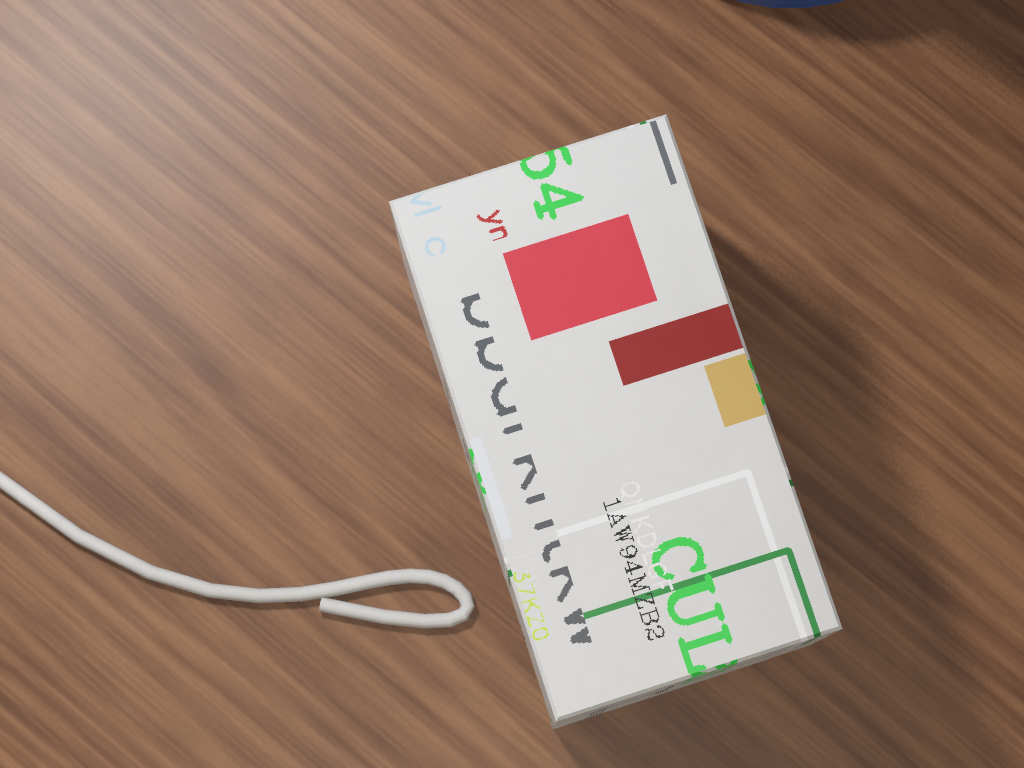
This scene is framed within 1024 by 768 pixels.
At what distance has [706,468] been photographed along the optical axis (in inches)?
22.11

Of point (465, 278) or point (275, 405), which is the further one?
point (275, 405)

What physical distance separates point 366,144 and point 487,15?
0.048 m

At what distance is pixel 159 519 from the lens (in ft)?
2.089

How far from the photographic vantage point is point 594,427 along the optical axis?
0.563 m

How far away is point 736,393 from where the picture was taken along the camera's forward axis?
56.4 centimetres

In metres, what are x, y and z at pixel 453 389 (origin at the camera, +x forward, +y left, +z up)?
(0.565, 0.013, -0.001)

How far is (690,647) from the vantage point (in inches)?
21.85

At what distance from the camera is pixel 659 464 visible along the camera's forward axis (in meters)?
0.562

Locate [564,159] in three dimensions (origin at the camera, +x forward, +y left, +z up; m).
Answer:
(0.573, -0.012, 0.052)

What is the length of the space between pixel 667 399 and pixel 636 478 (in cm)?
2.0

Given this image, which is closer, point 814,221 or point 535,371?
point 535,371

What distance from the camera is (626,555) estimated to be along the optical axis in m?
0.558

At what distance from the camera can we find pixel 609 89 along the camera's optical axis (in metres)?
0.654

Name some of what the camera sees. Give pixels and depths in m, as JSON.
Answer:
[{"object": "box", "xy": [612, 421], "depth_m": 0.563}]

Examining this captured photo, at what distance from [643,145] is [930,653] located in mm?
156

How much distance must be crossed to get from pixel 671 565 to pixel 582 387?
1.78 inches
